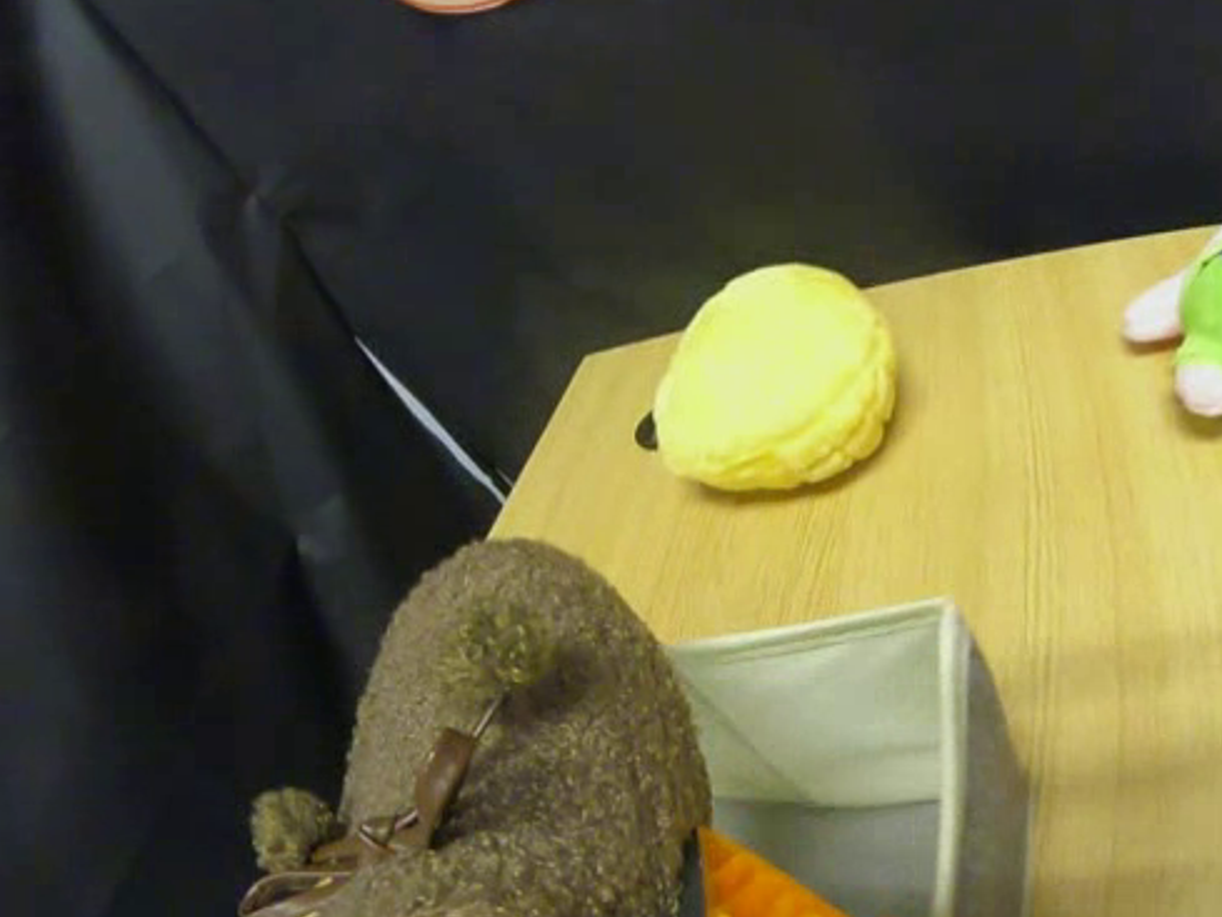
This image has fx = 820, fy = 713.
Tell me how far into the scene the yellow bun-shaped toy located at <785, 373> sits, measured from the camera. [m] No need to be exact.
0.46m.

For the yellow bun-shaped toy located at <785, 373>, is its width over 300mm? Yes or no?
no

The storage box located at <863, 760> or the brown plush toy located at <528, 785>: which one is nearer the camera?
The brown plush toy is closest.

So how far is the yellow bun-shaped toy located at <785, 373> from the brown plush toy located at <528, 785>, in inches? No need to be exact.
It's about 15in.

